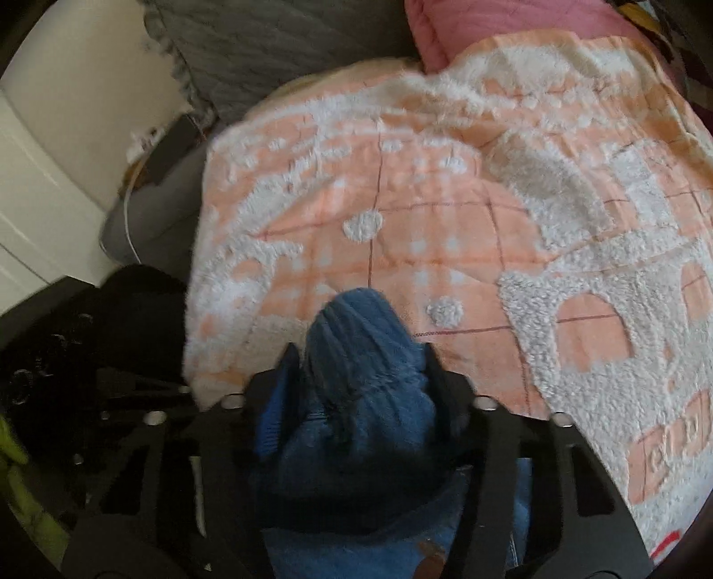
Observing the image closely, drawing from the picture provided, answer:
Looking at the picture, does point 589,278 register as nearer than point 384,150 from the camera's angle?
Yes

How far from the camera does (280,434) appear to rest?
7.5 centimetres

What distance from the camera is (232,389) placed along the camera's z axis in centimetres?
14.3

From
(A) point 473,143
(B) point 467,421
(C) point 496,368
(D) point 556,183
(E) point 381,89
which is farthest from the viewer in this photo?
(E) point 381,89

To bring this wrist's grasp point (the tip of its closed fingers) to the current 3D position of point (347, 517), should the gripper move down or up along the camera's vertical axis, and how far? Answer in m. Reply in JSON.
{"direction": "down", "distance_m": 0.043}

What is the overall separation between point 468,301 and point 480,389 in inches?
1.83

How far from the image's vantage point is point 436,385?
8.4cm

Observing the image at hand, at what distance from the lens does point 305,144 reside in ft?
0.735

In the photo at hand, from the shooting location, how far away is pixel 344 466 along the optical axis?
77mm

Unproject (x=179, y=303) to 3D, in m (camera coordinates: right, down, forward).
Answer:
(-0.179, 0.020, 0.238)

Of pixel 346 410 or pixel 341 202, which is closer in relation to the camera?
pixel 346 410

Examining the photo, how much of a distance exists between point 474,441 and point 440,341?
0.227 ft

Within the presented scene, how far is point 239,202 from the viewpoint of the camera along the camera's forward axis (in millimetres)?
211

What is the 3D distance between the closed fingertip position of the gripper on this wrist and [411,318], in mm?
35

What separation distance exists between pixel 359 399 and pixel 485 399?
0.138 feet

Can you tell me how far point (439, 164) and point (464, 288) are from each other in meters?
0.103

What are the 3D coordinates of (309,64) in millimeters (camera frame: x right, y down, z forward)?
(-72, -347, 327)

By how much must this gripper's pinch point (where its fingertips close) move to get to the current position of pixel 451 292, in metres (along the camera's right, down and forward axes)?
(0.050, -0.032, 0.011)

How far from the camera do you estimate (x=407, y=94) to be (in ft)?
0.749

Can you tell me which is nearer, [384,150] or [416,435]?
[416,435]

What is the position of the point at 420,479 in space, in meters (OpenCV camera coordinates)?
(0.021, 0.064, 0.072)

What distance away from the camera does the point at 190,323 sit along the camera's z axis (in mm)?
180

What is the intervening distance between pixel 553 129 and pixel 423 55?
0.192 meters

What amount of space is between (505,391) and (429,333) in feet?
0.163

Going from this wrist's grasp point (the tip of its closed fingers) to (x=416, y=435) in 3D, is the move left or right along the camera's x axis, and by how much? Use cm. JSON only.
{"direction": "right", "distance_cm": 1.8}

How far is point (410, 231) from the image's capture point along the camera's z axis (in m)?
0.160

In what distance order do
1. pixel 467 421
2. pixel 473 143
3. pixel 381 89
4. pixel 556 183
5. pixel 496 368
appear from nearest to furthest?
pixel 467 421
pixel 496 368
pixel 556 183
pixel 473 143
pixel 381 89
